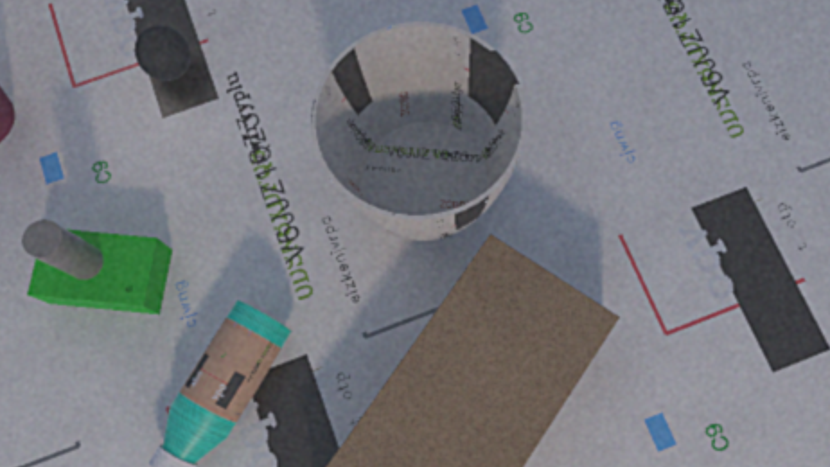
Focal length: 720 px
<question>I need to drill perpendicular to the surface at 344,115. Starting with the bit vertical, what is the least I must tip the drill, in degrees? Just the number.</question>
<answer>80</answer>
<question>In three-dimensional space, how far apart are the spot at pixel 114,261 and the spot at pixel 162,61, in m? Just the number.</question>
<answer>0.164</answer>
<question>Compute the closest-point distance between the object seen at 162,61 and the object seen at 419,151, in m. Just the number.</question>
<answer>0.154</answer>
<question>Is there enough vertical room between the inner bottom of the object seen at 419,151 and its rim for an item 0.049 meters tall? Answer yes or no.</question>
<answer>Yes</answer>
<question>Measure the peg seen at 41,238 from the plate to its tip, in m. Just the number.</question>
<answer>0.058</answer>
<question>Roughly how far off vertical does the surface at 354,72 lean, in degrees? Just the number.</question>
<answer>7</answer>
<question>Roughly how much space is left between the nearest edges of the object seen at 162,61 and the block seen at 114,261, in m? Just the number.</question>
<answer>0.137</answer>
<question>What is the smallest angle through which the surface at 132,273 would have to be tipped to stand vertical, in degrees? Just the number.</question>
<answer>90</answer>
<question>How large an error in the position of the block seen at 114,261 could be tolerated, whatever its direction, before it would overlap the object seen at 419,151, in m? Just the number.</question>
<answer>0.145</answer>
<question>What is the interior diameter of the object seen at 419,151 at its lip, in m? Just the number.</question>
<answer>0.137</answer>
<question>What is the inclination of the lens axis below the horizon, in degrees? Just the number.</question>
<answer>71</answer>
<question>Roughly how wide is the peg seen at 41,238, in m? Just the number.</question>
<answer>0.026</answer>
